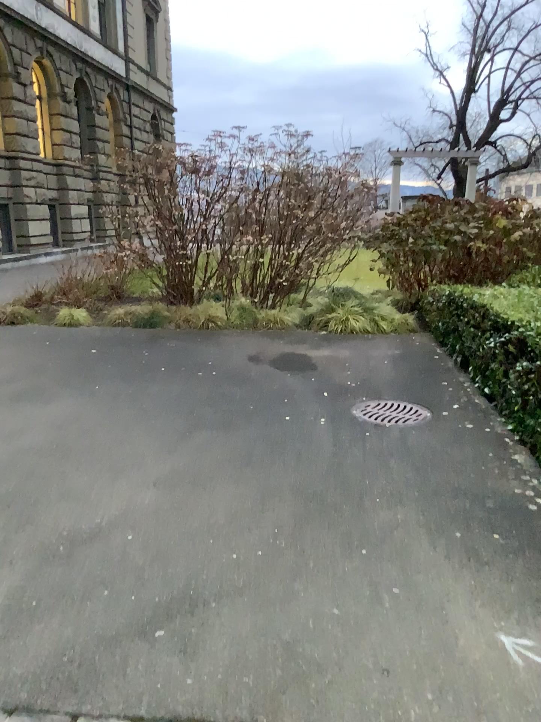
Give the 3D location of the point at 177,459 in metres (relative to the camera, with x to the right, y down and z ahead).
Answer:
(-0.59, 0.68, 3.83)

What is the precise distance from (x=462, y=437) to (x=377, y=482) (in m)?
1.03

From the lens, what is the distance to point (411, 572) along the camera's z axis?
2.63m

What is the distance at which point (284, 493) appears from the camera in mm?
3398

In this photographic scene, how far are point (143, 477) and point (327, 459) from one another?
3.82 ft

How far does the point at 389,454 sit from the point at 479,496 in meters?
0.74

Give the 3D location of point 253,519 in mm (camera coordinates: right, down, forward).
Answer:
(-82, 860, 3109)

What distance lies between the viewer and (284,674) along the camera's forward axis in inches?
80.6

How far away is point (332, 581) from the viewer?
2574 millimetres

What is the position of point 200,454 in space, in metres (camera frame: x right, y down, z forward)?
(-0.45, 0.66, 3.93)

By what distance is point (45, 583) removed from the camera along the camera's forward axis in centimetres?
253

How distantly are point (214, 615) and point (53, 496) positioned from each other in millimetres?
1381

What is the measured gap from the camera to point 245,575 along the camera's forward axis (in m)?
2.61

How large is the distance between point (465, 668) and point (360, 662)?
36 cm

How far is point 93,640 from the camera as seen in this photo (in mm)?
2191

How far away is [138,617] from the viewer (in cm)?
232

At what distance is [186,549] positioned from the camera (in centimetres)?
281
